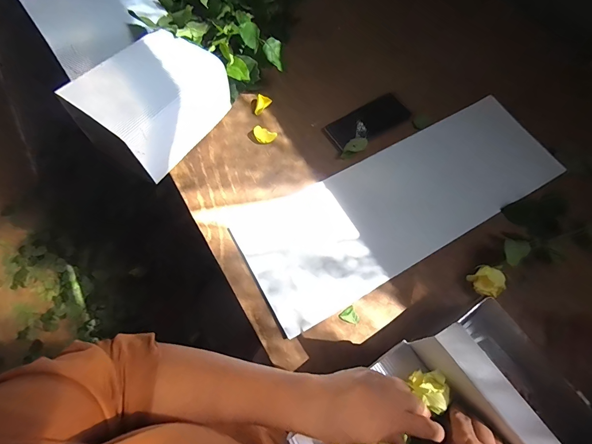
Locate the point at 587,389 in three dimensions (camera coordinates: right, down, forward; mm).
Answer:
(411, 236, 449)

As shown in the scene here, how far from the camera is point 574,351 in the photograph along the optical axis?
47.2cm

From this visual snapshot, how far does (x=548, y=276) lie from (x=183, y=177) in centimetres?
64.9

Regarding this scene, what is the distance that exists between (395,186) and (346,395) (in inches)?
17.51

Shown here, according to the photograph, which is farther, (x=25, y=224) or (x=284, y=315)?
(x=25, y=224)

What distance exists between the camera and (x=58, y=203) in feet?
5.061

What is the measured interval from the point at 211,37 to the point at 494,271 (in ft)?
2.087

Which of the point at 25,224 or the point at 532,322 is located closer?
the point at 532,322

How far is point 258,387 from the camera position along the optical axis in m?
0.290

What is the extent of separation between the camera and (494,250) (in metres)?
0.515

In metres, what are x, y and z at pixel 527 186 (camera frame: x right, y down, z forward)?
(0.424, -0.066, 0.590)

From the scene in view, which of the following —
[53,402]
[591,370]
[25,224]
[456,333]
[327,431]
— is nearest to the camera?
[53,402]

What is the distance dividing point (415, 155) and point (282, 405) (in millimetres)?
508

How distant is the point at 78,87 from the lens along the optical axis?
54.1 centimetres

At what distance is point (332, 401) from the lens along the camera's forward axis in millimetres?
290

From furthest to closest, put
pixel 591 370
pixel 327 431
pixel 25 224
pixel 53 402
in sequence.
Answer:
1. pixel 25 224
2. pixel 591 370
3. pixel 327 431
4. pixel 53 402

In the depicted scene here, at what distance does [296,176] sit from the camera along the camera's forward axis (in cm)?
60.5

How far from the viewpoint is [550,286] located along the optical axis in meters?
0.517

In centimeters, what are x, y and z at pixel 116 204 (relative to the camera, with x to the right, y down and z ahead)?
(-83.2, -8.4, 155.2)

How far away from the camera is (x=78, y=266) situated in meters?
1.455

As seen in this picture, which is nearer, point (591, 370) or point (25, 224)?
point (591, 370)

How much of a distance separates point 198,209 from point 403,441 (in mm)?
452

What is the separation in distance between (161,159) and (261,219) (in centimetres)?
19.6
